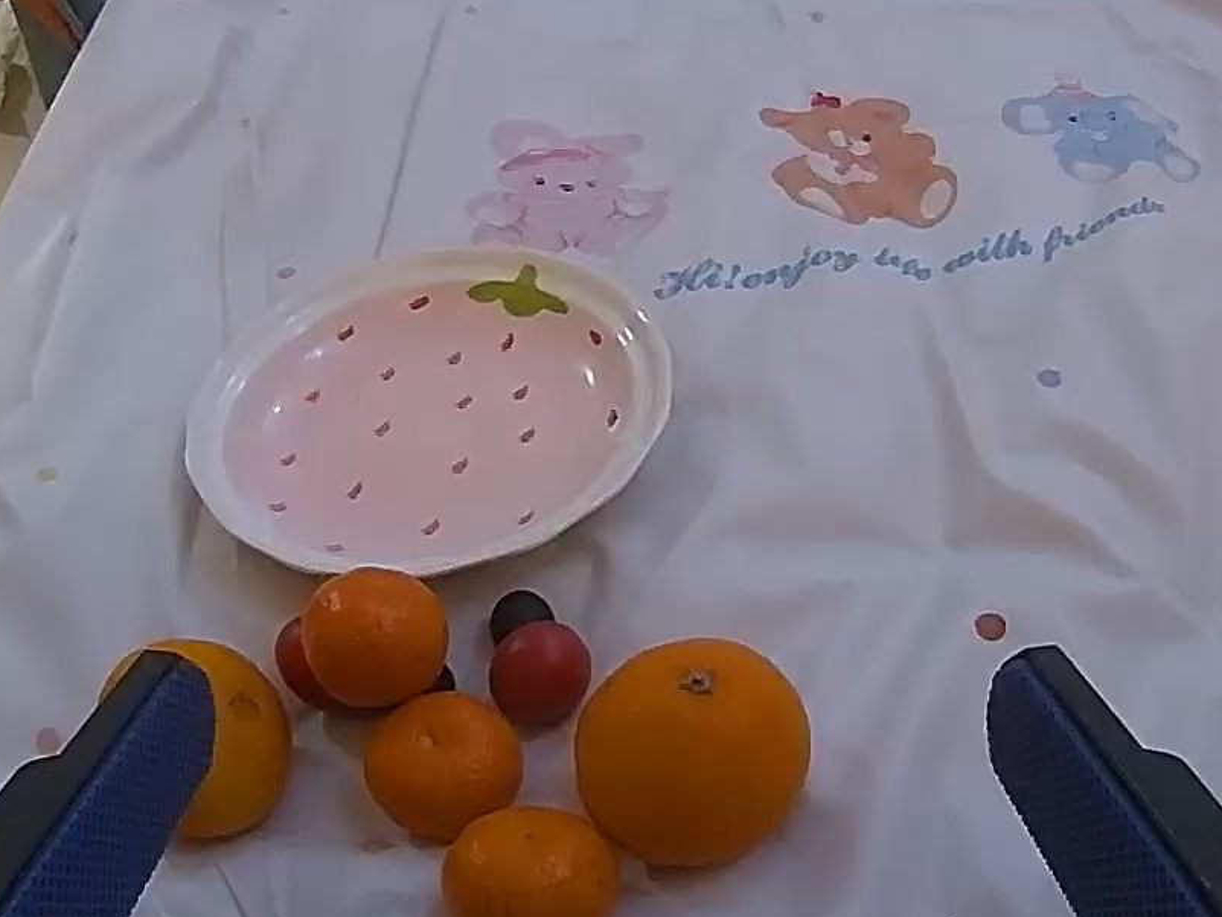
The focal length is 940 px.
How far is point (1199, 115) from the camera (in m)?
0.495
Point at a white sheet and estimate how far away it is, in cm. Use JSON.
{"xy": [1099, 445], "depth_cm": 32.6}
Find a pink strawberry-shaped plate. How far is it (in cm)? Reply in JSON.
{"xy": [230, 506], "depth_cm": 32.9}
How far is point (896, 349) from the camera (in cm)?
38.4
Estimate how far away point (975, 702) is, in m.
0.251
